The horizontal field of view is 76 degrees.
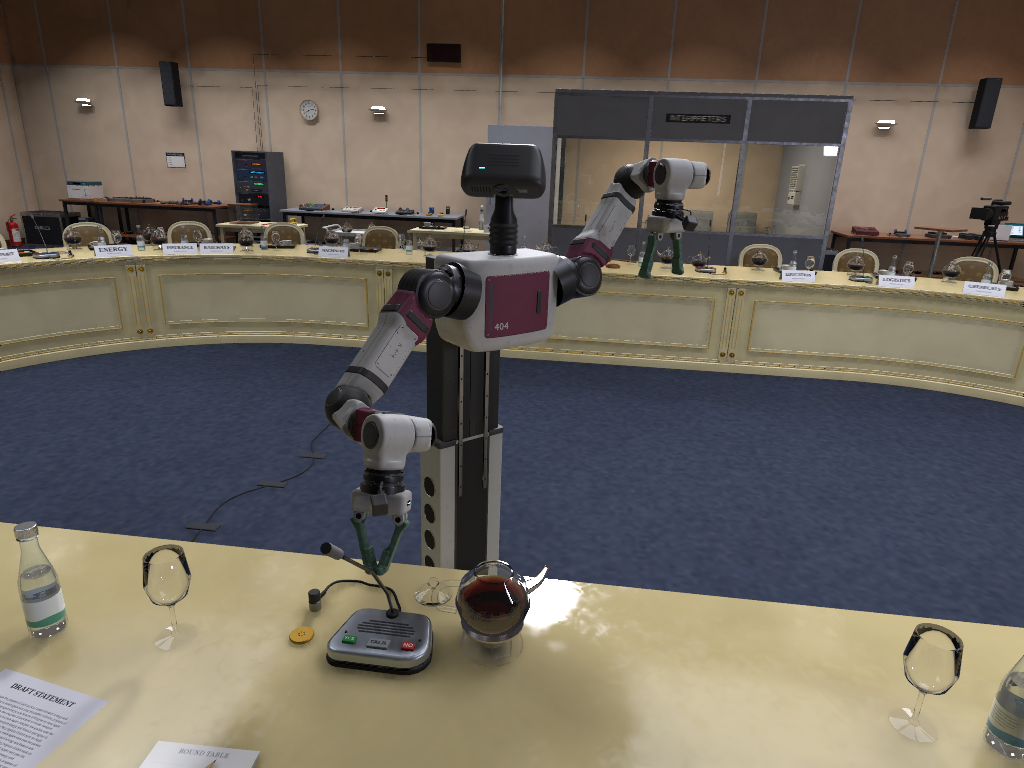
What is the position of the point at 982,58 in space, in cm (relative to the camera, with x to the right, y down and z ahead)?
(628.5, -434.8, 872.8)

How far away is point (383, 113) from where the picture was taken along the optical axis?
9.874 m

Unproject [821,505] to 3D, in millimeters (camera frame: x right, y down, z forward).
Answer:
(1529, 600, 3228)

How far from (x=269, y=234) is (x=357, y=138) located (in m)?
4.204

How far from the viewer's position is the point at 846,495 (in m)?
3.337

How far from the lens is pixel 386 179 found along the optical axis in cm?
1019.9

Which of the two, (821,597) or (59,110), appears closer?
(821,597)

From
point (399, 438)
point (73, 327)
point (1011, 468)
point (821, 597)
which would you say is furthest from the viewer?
point (73, 327)

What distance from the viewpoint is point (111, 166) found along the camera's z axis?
10.680 meters

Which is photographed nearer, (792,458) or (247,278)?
(792,458)

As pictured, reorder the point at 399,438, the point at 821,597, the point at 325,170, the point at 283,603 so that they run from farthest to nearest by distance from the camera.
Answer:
the point at 325,170, the point at 821,597, the point at 283,603, the point at 399,438

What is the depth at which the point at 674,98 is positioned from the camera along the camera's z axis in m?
7.220

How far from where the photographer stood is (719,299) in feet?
16.807

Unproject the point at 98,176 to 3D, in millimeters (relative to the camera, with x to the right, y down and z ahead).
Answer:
(-6810, -3417, 10761)

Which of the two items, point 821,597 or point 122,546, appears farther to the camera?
point 821,597

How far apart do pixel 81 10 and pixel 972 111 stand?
12993 millimetres

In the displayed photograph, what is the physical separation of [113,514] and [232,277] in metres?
2.967

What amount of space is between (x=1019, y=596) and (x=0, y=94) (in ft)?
44.839

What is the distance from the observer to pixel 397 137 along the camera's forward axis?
997.9 cm

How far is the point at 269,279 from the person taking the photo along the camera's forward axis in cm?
549.1

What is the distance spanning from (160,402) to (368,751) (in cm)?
393.9

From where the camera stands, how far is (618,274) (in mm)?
5119

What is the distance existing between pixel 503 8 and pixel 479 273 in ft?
30.557
